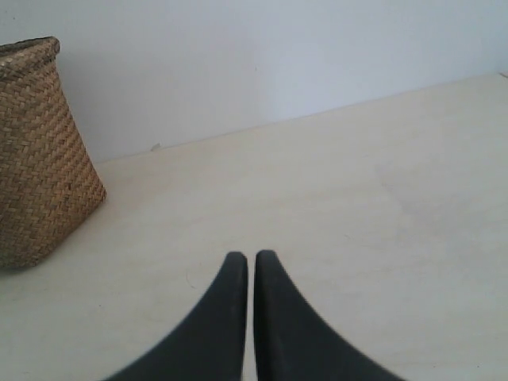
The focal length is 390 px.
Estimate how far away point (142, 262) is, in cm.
45.2
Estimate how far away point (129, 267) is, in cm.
44.9
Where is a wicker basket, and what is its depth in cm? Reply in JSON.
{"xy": [40, 152], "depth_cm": 47.4}
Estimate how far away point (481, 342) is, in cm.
27.9
